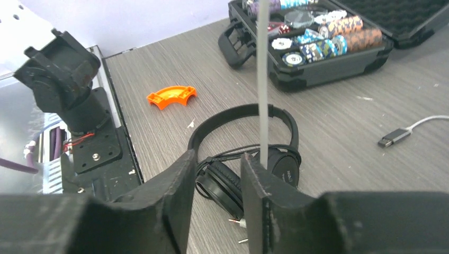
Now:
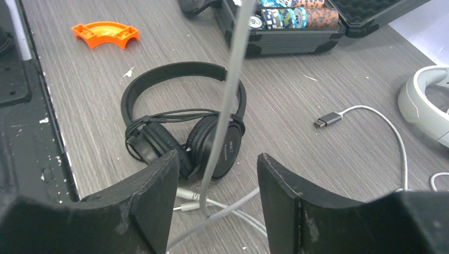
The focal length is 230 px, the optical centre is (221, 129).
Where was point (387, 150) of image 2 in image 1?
out of view
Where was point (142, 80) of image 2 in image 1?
[202, 128]
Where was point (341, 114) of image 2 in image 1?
[409, 129]
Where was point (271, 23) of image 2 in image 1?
[311, 56]
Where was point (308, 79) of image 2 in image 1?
[363, 100]
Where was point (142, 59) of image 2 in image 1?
[201, 111]
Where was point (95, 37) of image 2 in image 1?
[163, 100]
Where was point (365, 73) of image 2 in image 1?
[431, 81]
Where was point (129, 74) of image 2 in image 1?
[192, 125]
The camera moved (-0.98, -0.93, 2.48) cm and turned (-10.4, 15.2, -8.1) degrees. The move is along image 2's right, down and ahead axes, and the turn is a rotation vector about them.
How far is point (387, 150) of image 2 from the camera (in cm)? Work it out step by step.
Match in image 1: out of view, so can't triangulate
Depth ≈ 34.4 cm
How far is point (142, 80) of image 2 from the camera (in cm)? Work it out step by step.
Match in image 1: (202, 128)
Lens distortion: small
Corrected for the turn = (202, 128) rotated by (10.4, -15.2, 8.1) degrees = (140, 77)
Shift in y = 77 − 80 = -3 px, too small to triangulate
Depth ≈ 30.0 cm
